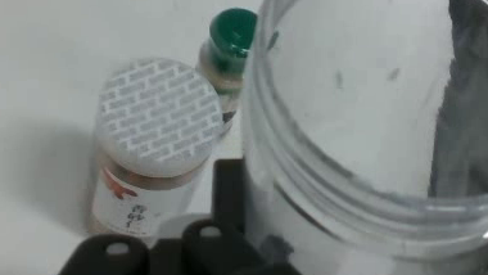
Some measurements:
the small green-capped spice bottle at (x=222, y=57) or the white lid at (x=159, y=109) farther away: the small green-capped spice bottle
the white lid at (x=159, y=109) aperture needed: 6.2 centimeters
